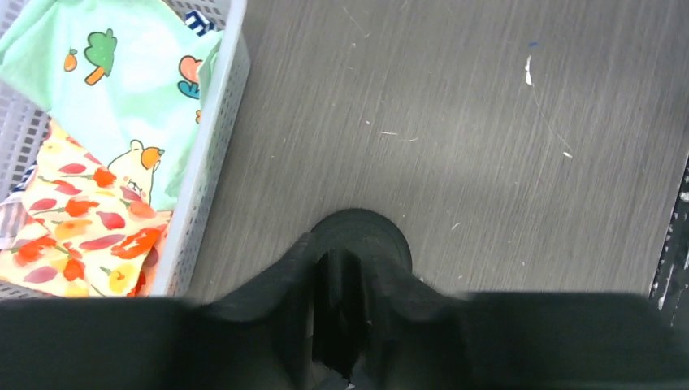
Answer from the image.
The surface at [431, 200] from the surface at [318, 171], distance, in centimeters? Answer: I get 11.8 cm.
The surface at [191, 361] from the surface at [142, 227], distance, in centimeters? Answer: I get 35.4 cm.
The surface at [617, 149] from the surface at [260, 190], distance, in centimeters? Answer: I get 35.1 cm.
